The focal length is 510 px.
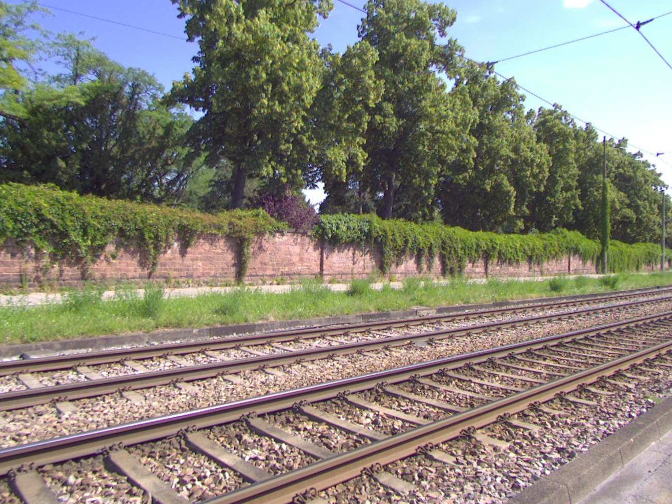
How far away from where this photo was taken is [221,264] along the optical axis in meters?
17.5

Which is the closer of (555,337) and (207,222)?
(555,337)

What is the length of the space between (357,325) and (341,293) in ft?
12.3

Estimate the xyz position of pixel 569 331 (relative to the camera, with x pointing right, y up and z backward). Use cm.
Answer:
(487, -160, -1115)

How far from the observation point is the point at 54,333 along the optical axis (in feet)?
23.5

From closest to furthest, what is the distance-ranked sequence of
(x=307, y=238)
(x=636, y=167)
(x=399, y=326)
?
1. (x=399, y=326)
2. (x=307, y=238)
3. (x=636, y=167)

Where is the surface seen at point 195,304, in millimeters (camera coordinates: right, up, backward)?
(-2796, -999, -9835)

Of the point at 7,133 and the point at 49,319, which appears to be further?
the point at 7,133

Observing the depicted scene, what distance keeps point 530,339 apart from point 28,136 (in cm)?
2240

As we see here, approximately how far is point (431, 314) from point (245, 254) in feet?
25.2

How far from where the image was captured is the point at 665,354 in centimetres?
868

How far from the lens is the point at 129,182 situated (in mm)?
24440

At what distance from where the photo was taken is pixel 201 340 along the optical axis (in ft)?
25.4

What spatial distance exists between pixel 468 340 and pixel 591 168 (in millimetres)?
54213

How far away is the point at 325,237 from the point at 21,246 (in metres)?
11.5

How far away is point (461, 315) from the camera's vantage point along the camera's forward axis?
1309 centimetres

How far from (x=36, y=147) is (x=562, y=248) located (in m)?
36.4

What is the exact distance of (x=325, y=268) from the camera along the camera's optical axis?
70.2ft

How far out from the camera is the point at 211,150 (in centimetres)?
2181

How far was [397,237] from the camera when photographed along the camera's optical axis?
972 inches

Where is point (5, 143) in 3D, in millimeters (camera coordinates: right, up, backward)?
(-16318, 5186, -23863)

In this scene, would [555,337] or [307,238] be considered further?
[307,238]

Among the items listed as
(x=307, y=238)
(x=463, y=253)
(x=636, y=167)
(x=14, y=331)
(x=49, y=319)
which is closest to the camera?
(x=14, y=331)
